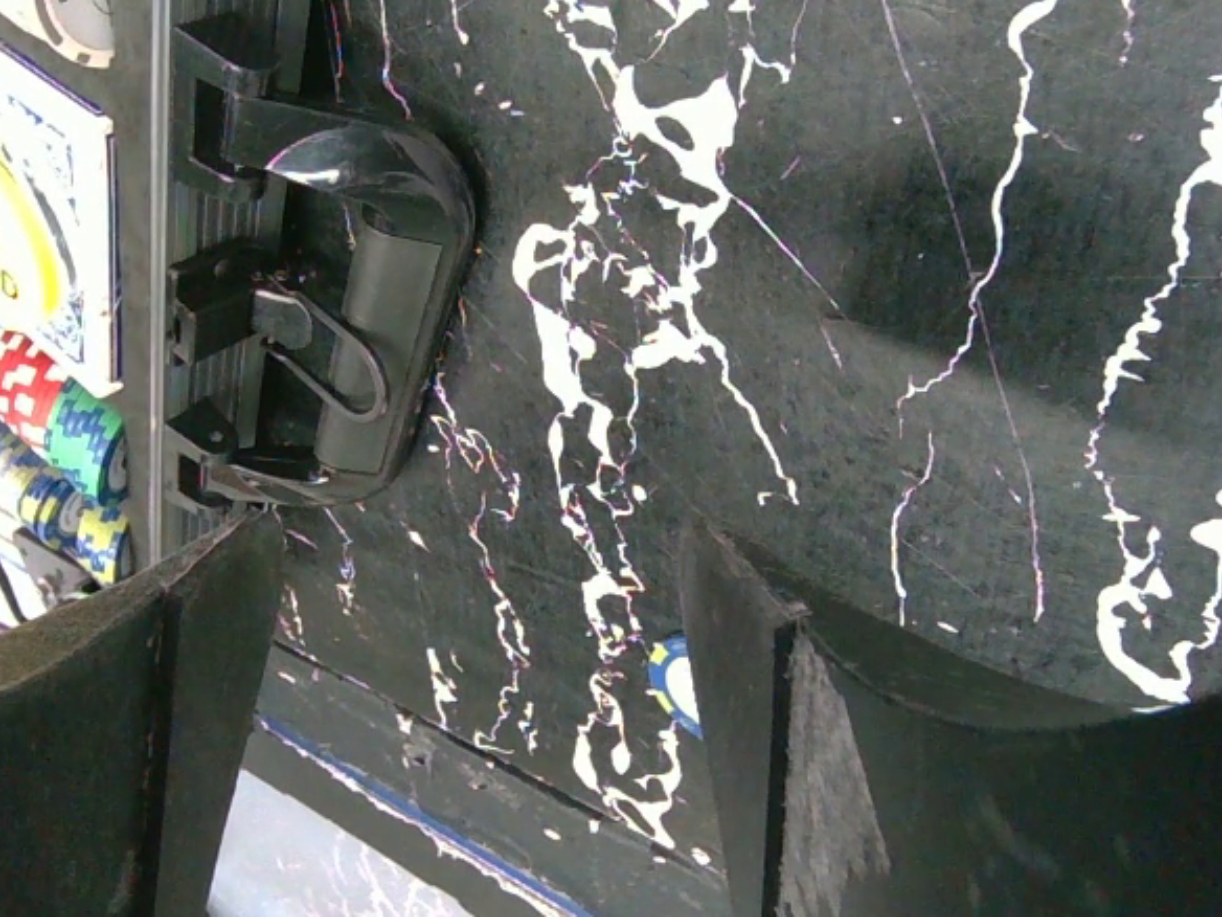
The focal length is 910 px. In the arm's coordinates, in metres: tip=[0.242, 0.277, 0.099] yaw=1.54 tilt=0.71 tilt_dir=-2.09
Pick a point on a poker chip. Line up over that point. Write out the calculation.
Poker chip: at (666, 681)
Going straight down, the gripper lands at: (706, 342)
Gap right in the image ≈ 0.001 m
Gap up in the image ≈ -0.111 m
Image right, in the arm's axes = (cos(yaw), sin(yaw)) = (cos(1.54), sin(1.54)) = (0.031, 1.000)
Image up, in the arm's axes = (-sin(yaw), cos(yaw)) = (-1.000, 0.031)
Move = gap right × image right + gap up × image up = 0.001 × (0.031, 1.000) + (-0.111) × (-1.000, 0.031) = (0.111, -0.002) m
Target = tip + move = (0.242, 0.277) + (0.111, -0.002) = (0.353, 0.275) m
Length of the move = √(0.111² + (-0.002)²) = 0.111 m
Already lined up (within 0.02 m)? 0.111 ≥ 0.02, so no
